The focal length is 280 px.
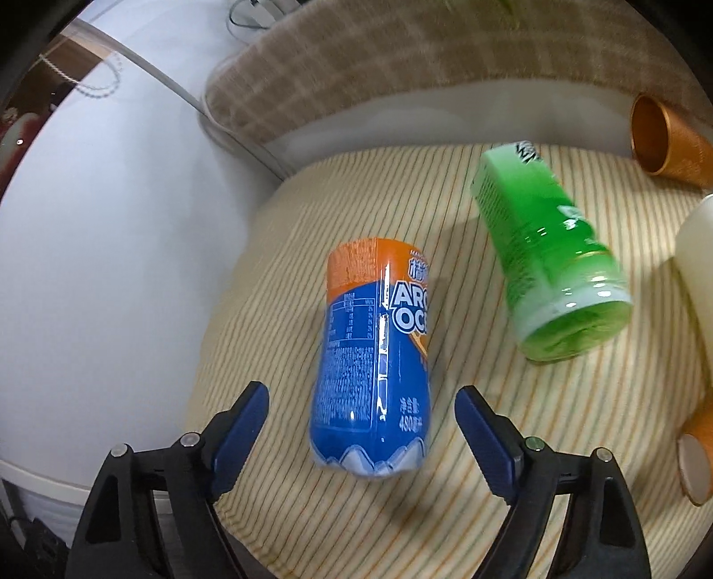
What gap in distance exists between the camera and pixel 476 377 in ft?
0.49

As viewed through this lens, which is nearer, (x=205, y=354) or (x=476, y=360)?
(x=476, y=360)

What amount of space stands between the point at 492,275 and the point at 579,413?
0.348 feet

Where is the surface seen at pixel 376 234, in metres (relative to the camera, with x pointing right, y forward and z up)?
(0.015, 0.231, 0.065)

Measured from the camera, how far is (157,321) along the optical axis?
31.1cm

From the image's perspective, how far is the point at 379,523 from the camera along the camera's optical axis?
14.1cm

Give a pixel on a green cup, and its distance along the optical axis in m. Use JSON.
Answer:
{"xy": [551, 258], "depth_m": 0.092}

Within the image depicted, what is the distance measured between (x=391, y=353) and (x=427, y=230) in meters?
0.12

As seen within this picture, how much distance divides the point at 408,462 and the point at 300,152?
1.294ft

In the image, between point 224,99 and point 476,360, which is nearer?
point 476,360

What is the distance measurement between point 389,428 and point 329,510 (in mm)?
113

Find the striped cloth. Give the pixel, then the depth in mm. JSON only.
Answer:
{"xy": [468, 512], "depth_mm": 118}

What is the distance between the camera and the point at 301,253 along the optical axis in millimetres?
274

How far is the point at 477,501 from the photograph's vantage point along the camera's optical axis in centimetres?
11.9

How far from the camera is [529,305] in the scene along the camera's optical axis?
3.93 inches

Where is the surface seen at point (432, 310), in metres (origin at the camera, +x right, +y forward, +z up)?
(0.049, 0.181, -0.001)

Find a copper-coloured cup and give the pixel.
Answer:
(664,143)

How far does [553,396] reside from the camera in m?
0.12

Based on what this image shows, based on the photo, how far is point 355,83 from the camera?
20.6cm

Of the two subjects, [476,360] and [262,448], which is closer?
[476,360]

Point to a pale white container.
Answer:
(698, 263)
